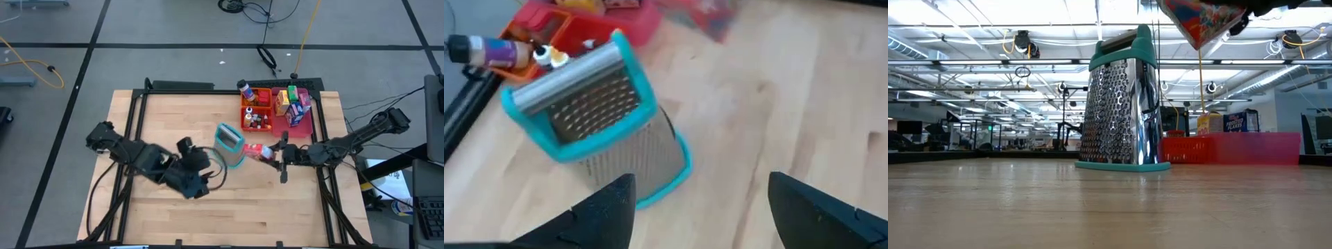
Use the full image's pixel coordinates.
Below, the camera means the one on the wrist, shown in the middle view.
Q1. Between the grater located at (596, 116) and the spot at pixel (855, 120), what's closest to the camera?
(a) the grater located at (596, 116)
(b) the spot at pixel (855, 120)
A1. a

Q2. Estimate the camera's range to the spot at pixel (693, 55).
(a) 51.3 cm
(b) 80.7 cm
A2. a

Q3. camera to the spot at pixel (542, 5) distance pls
(a) 164.0 cm
(b) 28.2 cm
(c) 91.2 cm
(d) 50.7 cm
A3. d

